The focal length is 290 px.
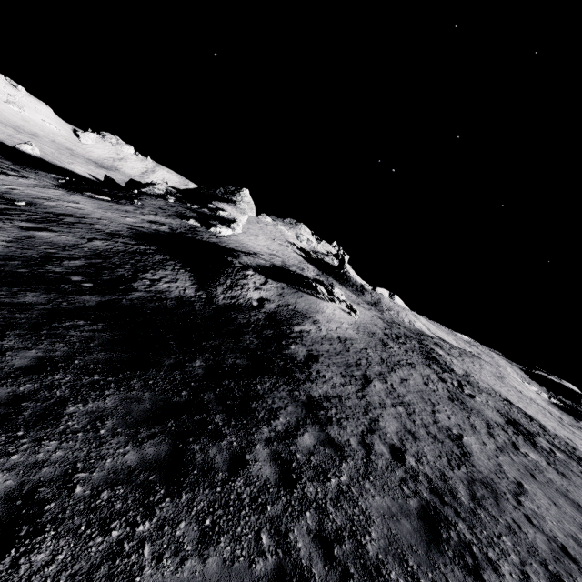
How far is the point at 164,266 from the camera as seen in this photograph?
20.5 meters

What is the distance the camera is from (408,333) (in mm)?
32312

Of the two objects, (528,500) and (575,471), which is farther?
(575,471)

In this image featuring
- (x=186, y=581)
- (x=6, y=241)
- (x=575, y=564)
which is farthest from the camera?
(x=6, y=241)

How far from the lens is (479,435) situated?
1268 centimetres

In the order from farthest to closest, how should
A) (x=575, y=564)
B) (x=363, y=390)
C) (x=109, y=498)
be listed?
(x=363, y=390) → (x=575, y=564) → (x=109, y=498)

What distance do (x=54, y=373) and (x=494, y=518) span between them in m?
10.9

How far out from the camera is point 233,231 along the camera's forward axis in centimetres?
4912

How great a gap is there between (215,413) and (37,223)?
71.9 feet

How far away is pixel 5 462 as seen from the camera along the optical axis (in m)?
4.00

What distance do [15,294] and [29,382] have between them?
6609 millimetres

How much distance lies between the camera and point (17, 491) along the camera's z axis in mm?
3686

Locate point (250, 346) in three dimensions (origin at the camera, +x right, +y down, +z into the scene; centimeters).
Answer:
(-177, 245, 1275)

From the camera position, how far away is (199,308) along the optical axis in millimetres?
16188

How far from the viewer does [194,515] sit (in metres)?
4.24

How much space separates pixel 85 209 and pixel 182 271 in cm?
1591

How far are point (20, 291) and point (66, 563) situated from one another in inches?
434

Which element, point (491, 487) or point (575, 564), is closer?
point (575, 564)

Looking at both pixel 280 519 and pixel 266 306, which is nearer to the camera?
pixel 280 519

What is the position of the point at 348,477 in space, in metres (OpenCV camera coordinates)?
(1.28, 4.15, 6.47)

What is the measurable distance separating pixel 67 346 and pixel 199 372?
11.7ft

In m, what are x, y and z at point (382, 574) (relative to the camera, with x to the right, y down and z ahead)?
(1.39, 4.32, 4.43)

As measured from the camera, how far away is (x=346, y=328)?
2214cm
